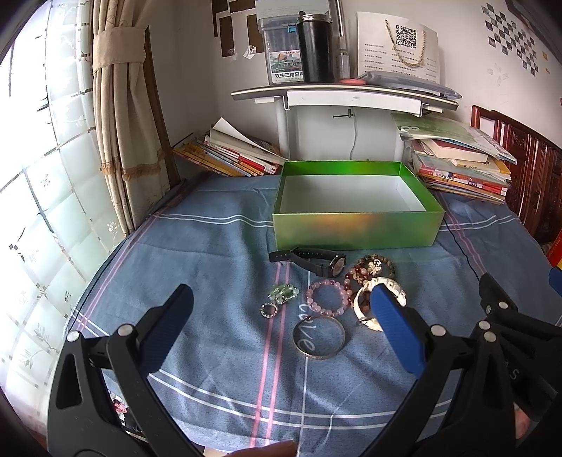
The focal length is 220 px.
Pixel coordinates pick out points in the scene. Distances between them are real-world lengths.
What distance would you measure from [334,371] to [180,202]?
1.635 feet

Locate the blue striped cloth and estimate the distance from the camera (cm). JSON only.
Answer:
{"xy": [218, 246], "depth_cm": 36.7}

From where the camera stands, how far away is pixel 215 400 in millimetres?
162

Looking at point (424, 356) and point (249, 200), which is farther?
point (249, 200)

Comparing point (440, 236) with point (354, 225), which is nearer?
point (354, 225)

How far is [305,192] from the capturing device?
1.571 ft

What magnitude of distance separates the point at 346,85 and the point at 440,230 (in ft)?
1.050

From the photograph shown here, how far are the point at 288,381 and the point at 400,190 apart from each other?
0.443 metres

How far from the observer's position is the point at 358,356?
0.193 m

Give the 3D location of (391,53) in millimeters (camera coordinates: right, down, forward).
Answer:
(265, -406, 346)

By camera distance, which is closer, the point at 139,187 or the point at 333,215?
the point at 333,215

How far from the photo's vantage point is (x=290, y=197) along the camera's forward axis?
0.458 metres

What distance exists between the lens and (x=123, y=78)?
0.275 metres

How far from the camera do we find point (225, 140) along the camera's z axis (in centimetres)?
48.9

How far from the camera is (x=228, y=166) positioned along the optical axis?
0.563m

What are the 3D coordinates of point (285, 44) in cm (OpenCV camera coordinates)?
(0.9, -39.7, 35.7)

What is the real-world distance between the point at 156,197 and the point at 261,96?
0.355 m

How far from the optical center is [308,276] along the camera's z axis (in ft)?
0.983
